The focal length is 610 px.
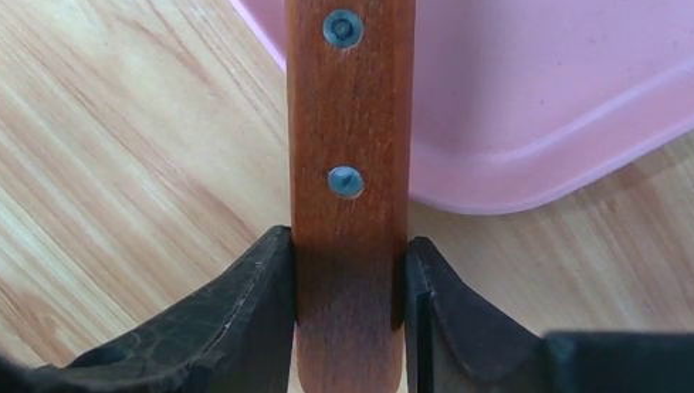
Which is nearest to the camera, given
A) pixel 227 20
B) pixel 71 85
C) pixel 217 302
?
pixel 217 302

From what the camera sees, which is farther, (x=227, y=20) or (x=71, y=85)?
(x=71, y=85)

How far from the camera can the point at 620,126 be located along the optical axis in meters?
0.126

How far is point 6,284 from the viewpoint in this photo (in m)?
0.211

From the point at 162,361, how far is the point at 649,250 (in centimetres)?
11.1

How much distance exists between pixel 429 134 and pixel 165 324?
0.074 m

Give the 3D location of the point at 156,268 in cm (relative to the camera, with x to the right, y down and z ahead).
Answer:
(-5.7, 2.2, 18.7)

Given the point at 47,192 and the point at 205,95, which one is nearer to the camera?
the point at 205,95

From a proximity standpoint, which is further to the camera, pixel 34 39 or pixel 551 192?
pixel 34 39

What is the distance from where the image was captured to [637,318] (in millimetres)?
147

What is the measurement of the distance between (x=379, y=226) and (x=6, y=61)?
0.118 metres

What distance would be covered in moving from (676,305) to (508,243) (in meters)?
0.042

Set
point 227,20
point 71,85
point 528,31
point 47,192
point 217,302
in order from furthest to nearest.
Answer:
1. point 47,192
2. point 71,85
3. point 227,20
4. point 528,31
5. point 217,302

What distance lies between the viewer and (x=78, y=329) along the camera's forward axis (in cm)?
21.1

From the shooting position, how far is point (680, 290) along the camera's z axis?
0.141 metres

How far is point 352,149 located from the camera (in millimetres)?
119

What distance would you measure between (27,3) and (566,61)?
0.443 ft

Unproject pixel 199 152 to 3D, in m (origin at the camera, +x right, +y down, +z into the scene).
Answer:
(-0.039, -0.012, 0.164)

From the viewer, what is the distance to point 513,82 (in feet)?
0.425

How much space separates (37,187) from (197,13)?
0.082m

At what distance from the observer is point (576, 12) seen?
4.71 inches

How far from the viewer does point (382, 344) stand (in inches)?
5.46

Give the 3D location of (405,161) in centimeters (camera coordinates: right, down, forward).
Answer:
(1.2, -0.7, 12.2)
